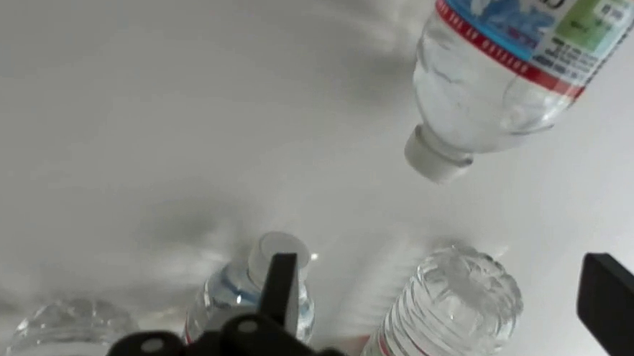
What's the distance to point (596,273) from the camera position? Round it. Tell me briefly. Point (596,273) sits about 6 inches away.
I want to know how far point (329,90) is from the camera. Round it. Tell me briefly. 9 inches.
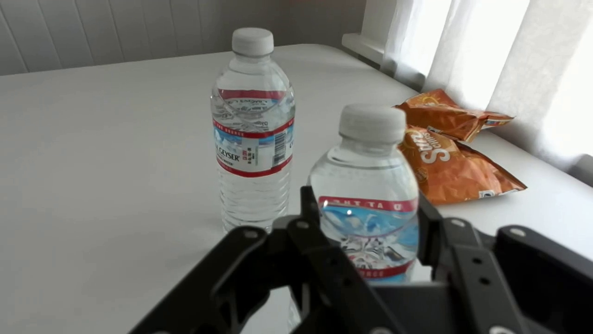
What's the distance to point (471,96) from the camera position? Round it. Tell me briefly. Point (471,96) sits about 24 inches away.
I want to know how far point (182,188) is from the camera. Round it. Tell me briefly. 16 inches.
